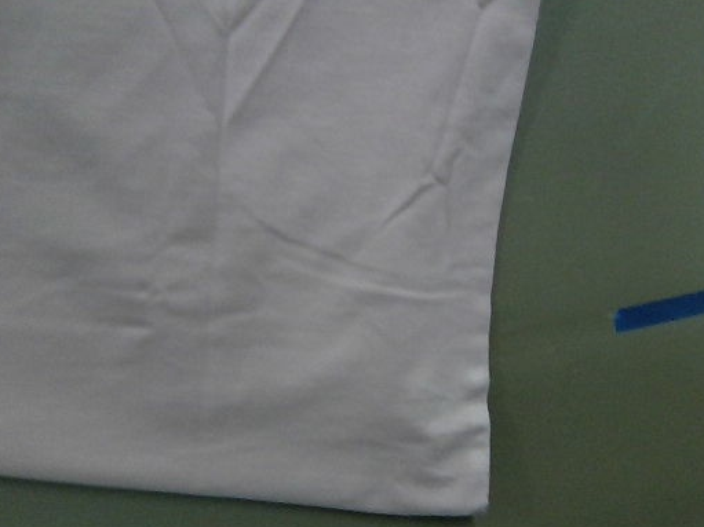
Q: Find the depth of the spot at pixel column 677, row 453. A rough figure will do. Don't use digits.
A: Two hundred seventy-six millimetres
Q: From this vantage point, how far off is the spot at pixel column 491, row 226? A rough figure will do. Don't use digits.
A: Two hundred seventy-two millimetres
Q: what is distance between the spot at pixel column 145, row 275 and the spot at pixel column 491, row 226
A rough figure will do. Don't use digits.
A: One hundred forty-eight millimetres
Q: How far does the camera sit from the spot at pixel column 145, row 275? A rough figure will do. Don't use digits.
A: Two hundred seventy-two millimetres
Q: I'm wondering how far the spot at pixel column 517, row 135 is from the spot at pixel column 677, row 453. A rough figure will do. Don't use digits.
A: One hundred fifty-nine millimetres
Q: Tell me the distance between the camera and the spot at pixel column 517, row 135. A rough figure will do. Don't use digits.
A: Two hundred seventy-three millimetres
Q: How far do you reckon the spot at pixel column 588, row 292 is from the spot at pixel column 580, row 282? A rough figure will do. Don't use digits.
A: Six millimetres
Q: Has the spot at pixel column 580, row 282 got more than 390 millimetres of space between it and the camera? Write 1 for yes and 0 for no.
A: 0
